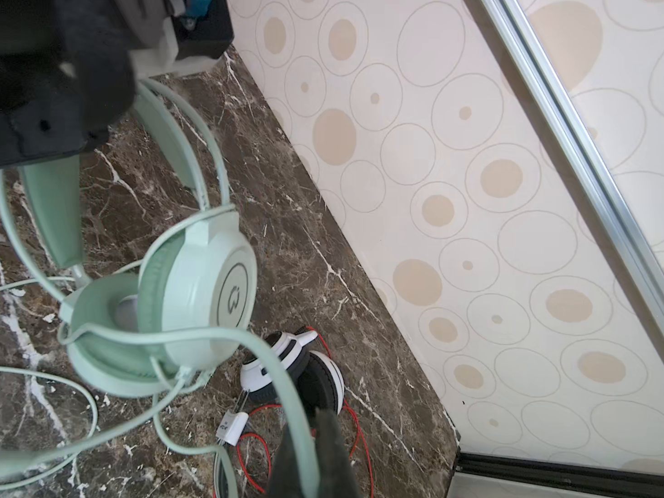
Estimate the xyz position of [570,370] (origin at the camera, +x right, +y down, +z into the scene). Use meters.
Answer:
(0.413, 0.200, 0.562)

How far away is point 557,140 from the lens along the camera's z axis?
1.392 ft

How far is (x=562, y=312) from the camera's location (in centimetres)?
53.5

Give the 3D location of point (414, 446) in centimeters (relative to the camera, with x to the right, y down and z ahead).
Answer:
(16.5, 37.8, 63.3)

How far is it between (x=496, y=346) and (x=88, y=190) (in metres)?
0.731

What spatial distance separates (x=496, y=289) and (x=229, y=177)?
522 mm

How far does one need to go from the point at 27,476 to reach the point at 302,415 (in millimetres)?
374

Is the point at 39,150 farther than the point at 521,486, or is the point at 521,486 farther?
the point at 521,486

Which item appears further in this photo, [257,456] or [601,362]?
[601,362]

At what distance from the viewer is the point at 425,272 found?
0.647 meters

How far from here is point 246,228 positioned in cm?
53.3

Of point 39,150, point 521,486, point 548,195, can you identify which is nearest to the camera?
point 39,150

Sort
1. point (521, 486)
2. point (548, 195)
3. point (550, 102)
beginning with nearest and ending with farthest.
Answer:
1. point (550, 102)
2. point (548, 195)
3. point (521, 486)

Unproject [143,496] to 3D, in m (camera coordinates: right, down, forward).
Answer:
(-0.211, 0.257, 0.322)

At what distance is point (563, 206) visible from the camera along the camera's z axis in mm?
479

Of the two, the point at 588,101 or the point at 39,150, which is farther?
the point at 588,101

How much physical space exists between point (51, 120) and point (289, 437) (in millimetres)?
178

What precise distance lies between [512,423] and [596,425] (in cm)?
13.9

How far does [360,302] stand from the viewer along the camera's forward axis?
66.8 centimetres

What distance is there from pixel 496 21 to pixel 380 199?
1.015 feet

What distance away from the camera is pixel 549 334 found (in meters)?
0.560

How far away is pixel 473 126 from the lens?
502 millimetres

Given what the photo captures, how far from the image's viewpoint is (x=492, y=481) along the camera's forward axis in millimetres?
702
